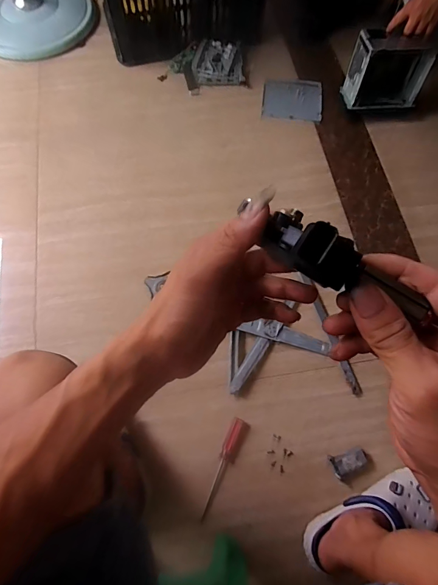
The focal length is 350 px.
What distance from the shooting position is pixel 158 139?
107.9cm

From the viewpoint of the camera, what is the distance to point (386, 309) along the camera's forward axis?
199 millimetres

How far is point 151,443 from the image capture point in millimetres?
726

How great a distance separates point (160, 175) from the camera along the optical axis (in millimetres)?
1051

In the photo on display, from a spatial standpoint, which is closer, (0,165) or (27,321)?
(27,321)

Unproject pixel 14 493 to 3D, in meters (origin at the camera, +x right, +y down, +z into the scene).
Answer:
(-0.133, 0.131, 0.230)

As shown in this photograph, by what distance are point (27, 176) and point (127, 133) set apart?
318mm

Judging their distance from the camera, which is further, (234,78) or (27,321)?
(234,78)

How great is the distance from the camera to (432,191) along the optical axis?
3.433 ft

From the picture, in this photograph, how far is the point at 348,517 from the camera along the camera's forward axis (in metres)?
0.606

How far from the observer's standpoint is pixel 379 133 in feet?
3.821

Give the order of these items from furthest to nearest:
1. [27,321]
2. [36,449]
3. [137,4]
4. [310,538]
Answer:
[137,4]
[27,321]
[310,538]
[36,449]

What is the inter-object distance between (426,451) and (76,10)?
1594 mm

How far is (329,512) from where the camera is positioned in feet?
2.196

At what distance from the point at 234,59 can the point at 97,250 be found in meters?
0.730

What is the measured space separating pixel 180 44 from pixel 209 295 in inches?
47.27

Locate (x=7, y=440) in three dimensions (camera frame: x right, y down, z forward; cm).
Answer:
(-14.5, 10.1, 24.2)

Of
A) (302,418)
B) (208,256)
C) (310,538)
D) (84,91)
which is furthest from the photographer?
(84,91)

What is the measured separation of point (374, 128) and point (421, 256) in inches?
20.76

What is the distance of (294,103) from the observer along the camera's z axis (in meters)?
1.082

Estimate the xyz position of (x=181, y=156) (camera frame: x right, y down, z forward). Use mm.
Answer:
(-114, -414, 1073)

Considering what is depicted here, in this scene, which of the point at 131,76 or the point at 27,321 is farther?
the point at 131,76

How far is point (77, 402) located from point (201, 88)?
3.666 ft
